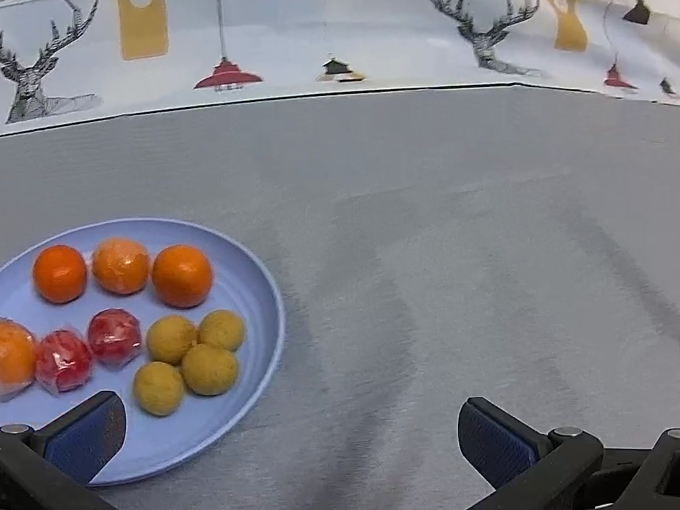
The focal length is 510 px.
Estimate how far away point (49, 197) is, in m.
0.40
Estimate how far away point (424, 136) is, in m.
0.48
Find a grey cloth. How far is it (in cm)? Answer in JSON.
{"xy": [626, 271], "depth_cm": 32.7}
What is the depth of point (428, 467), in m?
0.22
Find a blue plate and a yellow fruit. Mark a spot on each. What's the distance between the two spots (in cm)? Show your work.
Blue plate: at (158, 445), depth ≈ 23.5 cm
Yellow fruit: at (212, 370), depth ≈ 25.0 cm
Offset in the image plane ≈ 4.3 cm
Depth offset = 25.0 - 23.5 = 1.5 cm
Total distance = √(offset in the image plane² + depth offset²) = √(4.3² + 1.5²) = 4.6 cm
